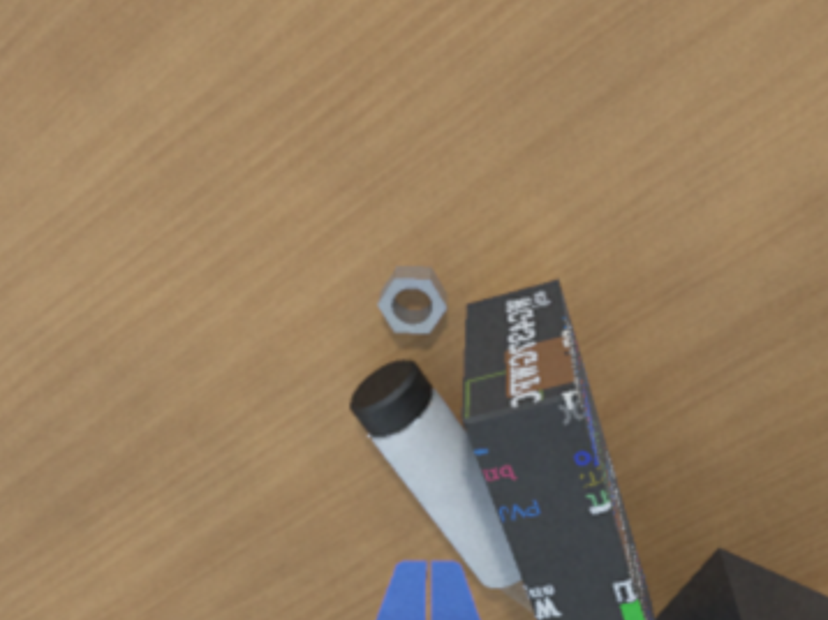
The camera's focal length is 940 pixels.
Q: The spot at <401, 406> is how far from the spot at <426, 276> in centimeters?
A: 2.8
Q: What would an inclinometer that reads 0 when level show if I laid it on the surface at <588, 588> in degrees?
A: 0
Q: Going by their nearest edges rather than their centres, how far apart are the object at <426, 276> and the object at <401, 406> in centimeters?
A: 0.8
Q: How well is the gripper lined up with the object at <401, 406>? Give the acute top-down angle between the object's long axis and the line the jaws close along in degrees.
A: 58
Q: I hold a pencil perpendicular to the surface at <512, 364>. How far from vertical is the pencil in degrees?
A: 90
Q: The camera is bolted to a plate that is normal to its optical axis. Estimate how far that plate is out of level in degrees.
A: 28
